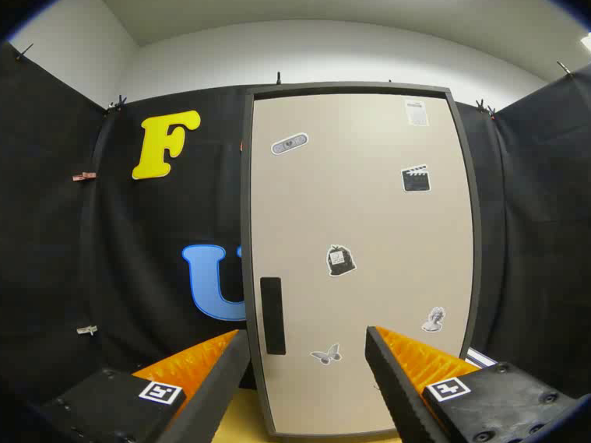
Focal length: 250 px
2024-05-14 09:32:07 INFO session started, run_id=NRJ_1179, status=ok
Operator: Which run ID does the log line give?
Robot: NRJ_1179
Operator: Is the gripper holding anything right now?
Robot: No, there is nothing visible between its fingers.
Operator: At what distance from the camera does the handle near column 272, row 315 appear (cm)? Tell me briefly.
Robot: 36.3 centimeters, roughly.
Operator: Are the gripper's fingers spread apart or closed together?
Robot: The fingers are spread apart.
Operator: From this vantage point, how far off is the shoe cabinet near column 360, row 260 (cm)? Tell me briefly.
Robot: Estimated at 34.5 centimeters.
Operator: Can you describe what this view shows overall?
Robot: A beige panel with a dark frame, looking like a cabinet door, stands in front of black curtains and has several stickers on it. Large yellow and blue letters are on the curtain to the left, and two gripper fingers with orange parts reach in from the bottom.
